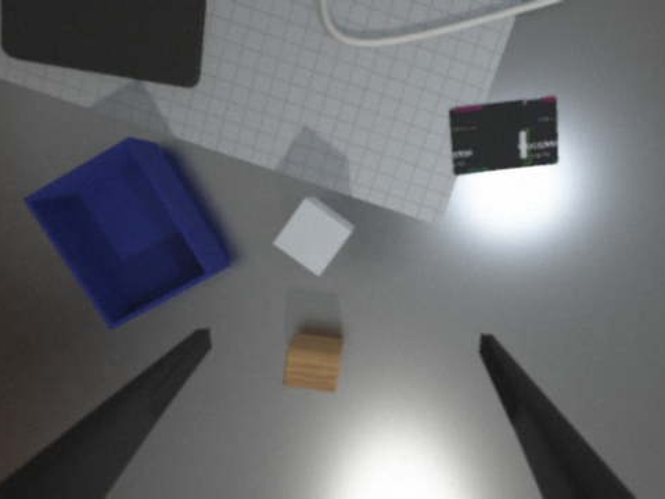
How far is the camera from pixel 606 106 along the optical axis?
0.933 feet

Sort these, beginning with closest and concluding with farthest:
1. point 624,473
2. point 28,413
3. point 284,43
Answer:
point 284,43 → point 624,473 → point 28,413

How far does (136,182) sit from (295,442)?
0.269 meters

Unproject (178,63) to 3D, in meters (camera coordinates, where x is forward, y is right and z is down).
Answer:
(0.309, -0.118, -0.144)

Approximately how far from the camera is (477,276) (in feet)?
1.042

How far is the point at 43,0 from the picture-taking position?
0.313 m

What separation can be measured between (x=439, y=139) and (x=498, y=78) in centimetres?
6.5

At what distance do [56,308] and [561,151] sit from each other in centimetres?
45.4

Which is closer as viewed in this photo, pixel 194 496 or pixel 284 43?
pixel 284 43

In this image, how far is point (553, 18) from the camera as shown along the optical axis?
0.917ft

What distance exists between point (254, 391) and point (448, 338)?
0.182 meters

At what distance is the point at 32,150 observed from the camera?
0.343 m

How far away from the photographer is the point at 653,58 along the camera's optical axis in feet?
0.903

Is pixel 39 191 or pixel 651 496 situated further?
pixel 651 496

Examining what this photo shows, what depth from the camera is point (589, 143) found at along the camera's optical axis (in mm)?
290

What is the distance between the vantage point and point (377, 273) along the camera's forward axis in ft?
1.073

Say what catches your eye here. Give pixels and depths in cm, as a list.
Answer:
- cube (313,234): 28.5 cm
- card (504,136): 29.6 cm
- tray (126,230): 34.2 cm
- block (312,362): 31.1 cm
- phone (110,36): 31.2 cm

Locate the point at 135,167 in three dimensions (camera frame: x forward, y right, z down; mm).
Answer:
(332, -160, -68)
